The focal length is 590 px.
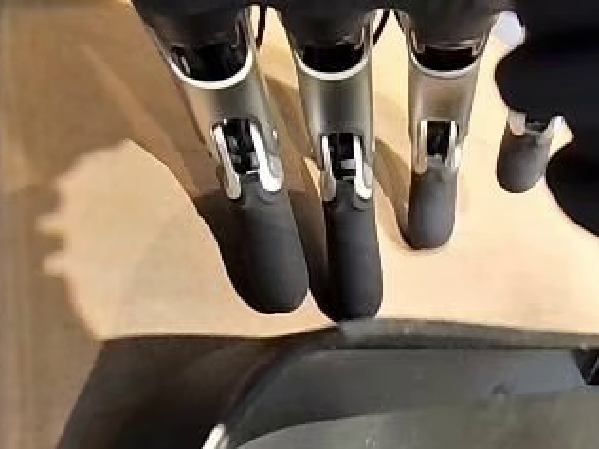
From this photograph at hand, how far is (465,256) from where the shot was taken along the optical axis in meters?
0.17

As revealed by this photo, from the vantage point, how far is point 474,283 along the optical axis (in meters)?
0.17

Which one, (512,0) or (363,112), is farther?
(363,112)

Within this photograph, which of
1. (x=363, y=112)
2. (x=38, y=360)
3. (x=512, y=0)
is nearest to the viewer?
(x=512, y=0)

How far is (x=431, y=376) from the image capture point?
5.70 inches

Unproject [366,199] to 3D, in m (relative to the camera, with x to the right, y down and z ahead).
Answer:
(0.017, -0.006, 0.143)

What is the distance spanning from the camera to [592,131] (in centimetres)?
5.6

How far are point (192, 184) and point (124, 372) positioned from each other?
1.65 inches

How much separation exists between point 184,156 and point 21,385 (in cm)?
5.5

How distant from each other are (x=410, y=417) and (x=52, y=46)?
0.362ft

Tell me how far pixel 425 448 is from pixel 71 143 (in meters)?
0.10

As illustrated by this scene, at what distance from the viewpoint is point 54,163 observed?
0.12 m

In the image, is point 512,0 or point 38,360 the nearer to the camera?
point 512,0

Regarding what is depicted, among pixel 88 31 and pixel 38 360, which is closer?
pixel 38 360

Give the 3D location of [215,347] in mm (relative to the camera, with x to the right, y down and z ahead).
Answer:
(-17, 25, 121)

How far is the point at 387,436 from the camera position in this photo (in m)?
0.14

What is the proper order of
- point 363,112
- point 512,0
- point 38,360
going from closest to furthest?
point 512,0, point 38,360, point 363,112

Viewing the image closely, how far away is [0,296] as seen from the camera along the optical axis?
0.357 ft

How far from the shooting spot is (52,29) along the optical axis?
128 mm

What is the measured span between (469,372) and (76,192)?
0.334ft

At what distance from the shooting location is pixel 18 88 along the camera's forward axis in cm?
12.1

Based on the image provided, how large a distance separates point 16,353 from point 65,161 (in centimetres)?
3.7

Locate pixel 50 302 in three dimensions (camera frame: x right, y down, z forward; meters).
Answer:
(-0.043, 0.014, 0.111)
